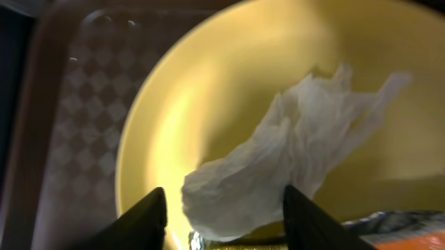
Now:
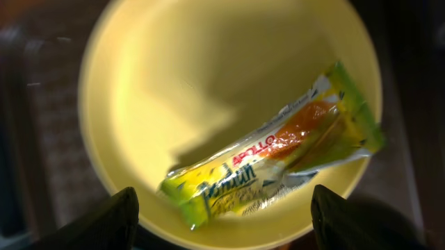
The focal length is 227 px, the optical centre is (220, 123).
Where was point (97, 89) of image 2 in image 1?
[151, 103]
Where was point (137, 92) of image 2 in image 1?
[197, 123]
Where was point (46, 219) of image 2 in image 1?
[17, 225]
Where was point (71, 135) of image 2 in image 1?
[91, 137]
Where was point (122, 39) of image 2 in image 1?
[208, 55]
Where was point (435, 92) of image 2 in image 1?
out of view
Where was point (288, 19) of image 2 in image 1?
[425, 109]
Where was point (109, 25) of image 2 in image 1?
[200, 32]
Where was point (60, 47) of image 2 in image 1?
[119, 29]
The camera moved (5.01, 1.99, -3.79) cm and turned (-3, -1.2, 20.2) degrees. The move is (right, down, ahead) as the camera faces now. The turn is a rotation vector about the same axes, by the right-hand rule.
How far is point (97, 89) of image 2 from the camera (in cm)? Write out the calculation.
In image 1: (151, 103)
Lens distortion: small
Without the rotation = (151, 103) rotated by (3, 1.2, -20.2) degrees = (151, 116)
Disparity in x = 151 - 97 = 54 px
Pixels from centre = 151 - 220 = -69 px
Depth = (focal length · move right - pixels from centre · move ahead) / disparity = (227 · 5.01 - (-69) · (-3.79)) / 54 = (1137.27 - 261.51) / 54 = 875.76 / 54 = 16.2 cm
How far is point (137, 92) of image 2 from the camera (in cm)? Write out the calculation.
In image 1: (197, 123)
Lens distortion: small
Without the rotation = (197, 123) rotated by (3, 1.2, -20.2) degrees = (201, 118)
Disparity in x = 201 - 137 = 64 px
Pixels from centre = 201 - 220 = -19 px
Depth = (focal length · move right - pixels from centre · move ahead) / disparity = (227 · 5.01 - (-19) · (-3.79)) / 64 = (1137.27 - 72.01) / 64 = 1065.26 / 64 = 16.6 cm
